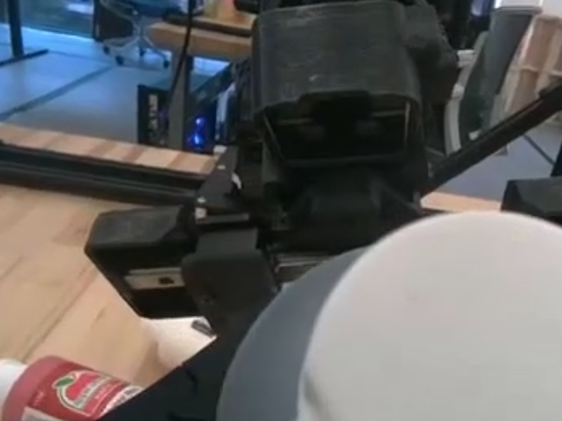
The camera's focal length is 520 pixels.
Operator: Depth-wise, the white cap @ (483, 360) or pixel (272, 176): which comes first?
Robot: the white cap @ (483, 360)
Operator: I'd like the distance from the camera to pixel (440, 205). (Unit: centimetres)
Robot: ~70.4 centimeters
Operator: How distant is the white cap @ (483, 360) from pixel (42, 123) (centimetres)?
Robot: ~337.3 centimeters
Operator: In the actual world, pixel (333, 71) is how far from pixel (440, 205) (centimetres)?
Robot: ~59.7 centimeters
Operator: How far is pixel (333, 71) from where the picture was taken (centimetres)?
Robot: ~14.4 centimeters
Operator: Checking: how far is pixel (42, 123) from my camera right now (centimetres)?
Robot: ~311.1 centimeters
